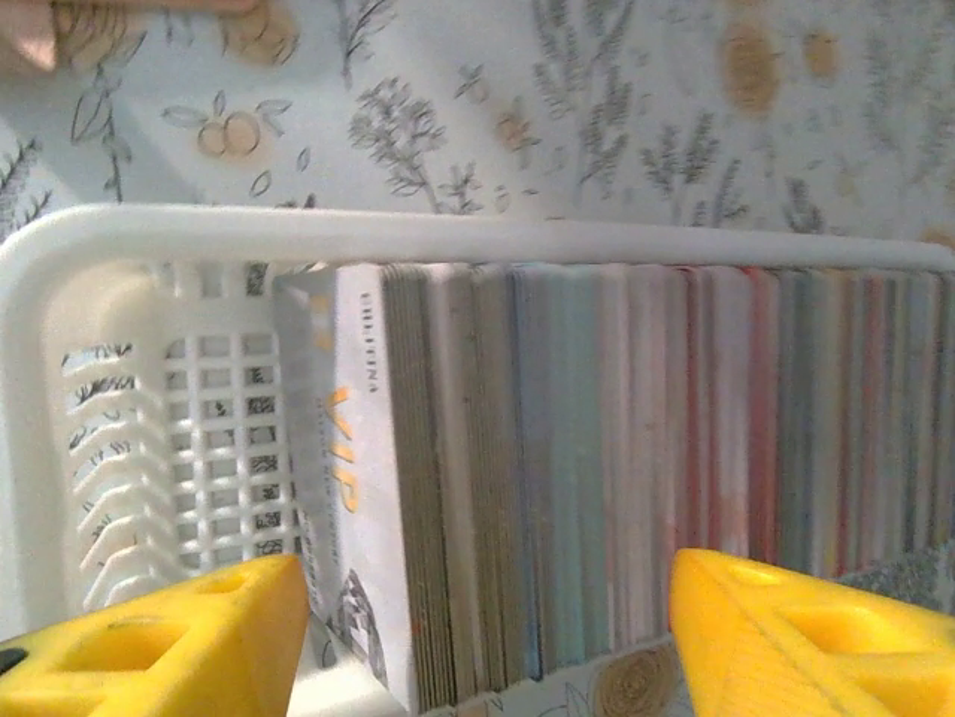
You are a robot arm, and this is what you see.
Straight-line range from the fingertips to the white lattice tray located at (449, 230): 6.6 cm.
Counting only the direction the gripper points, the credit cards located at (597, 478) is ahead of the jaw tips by 2.8 cm.
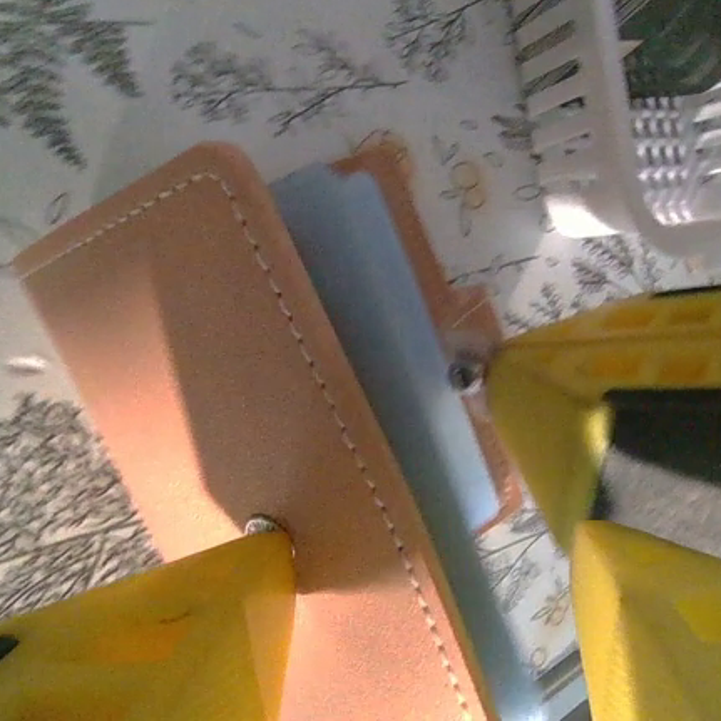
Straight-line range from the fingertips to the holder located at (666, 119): 18.6 cm.
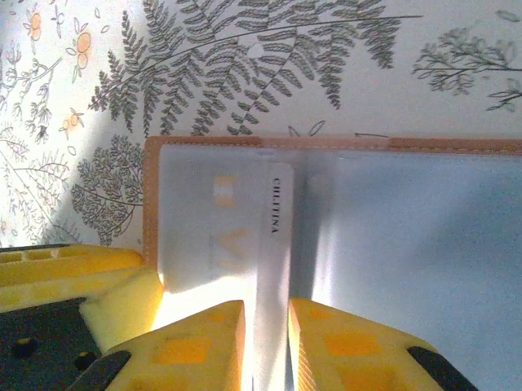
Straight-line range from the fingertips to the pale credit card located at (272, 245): 2.3 cm.
